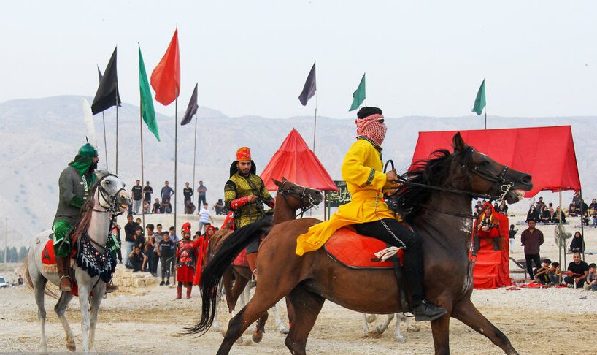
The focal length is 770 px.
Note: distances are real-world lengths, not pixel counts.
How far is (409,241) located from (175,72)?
18564 mm

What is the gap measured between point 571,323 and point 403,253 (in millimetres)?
6944

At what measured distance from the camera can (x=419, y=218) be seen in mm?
8023

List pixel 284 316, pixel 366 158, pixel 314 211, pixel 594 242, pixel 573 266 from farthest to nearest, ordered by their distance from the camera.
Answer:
pixel 314 211, pixel 594 242, pixel 573 266, pixel 284 316, pixel 366 158

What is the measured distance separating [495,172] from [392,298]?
1629 millimetres

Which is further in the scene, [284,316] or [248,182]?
[284,316]

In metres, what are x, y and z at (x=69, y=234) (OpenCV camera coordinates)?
(-2.93, 0.72, 9.87)

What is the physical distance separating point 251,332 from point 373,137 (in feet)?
16.9

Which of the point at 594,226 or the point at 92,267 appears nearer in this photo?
the point at 92,267

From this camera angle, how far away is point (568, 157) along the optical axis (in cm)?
2041

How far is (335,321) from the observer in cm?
1424

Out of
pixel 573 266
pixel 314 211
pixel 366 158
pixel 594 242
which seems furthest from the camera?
pixel 314 211

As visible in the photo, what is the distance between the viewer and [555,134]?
2091 cm

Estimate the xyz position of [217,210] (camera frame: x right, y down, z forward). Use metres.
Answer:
(-4.49, 1.79, 42.56)

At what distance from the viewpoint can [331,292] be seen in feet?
25.8

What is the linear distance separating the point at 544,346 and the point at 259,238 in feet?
14.4

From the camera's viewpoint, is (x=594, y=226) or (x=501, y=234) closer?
(x=501, y=234)

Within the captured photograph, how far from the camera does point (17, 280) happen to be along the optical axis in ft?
103

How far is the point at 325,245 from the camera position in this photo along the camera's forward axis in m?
7.85

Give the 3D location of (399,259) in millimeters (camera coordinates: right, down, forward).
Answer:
(1005, 816, 7664)

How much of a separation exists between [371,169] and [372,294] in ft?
4.10

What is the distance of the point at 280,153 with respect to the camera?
2430cm

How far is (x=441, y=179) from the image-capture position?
8.00 meters
